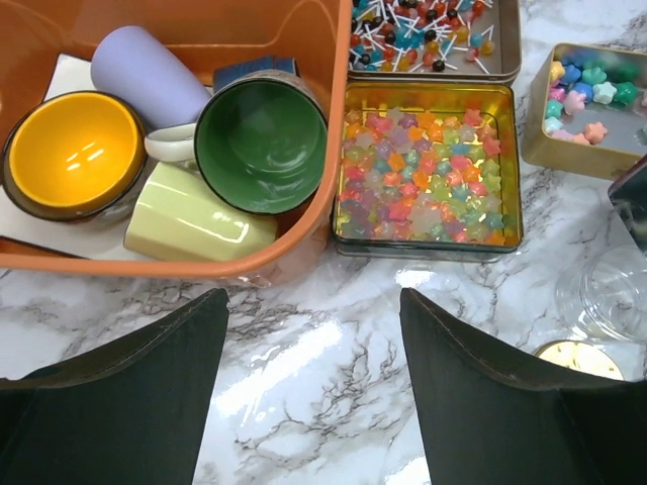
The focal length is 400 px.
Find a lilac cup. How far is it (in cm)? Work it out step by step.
Pixel: (147, 76)
Opposite edges: (131, 104), (169, 51)
Apparent span = √((169 − 131)² + (104 − 51)²) = 65 px
Real span ≈ 6.4 cm
Distance = focal length × real span ÷ apparent span = 400 × 6.4 ÷ 65 = 39.4 cm
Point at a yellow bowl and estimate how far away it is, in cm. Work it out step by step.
Pixel: (76, 152)
Opposite edges: (31, 198), (123, 106)
Apparent span = √((123 − 31)² + (198 − 106)²) = 130 px
Real span ≈ 11.1 cm
Distance = focal length × real span ÷ apparent span = 400 × 11.1 ÷ 130 = 34.2 cm
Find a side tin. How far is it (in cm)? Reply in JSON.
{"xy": [536, 152], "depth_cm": 39.9}
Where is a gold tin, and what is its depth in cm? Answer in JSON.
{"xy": [425, 248], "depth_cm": 35.6}
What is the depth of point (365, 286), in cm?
39.6
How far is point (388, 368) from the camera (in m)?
0.374
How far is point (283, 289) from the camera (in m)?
0.402
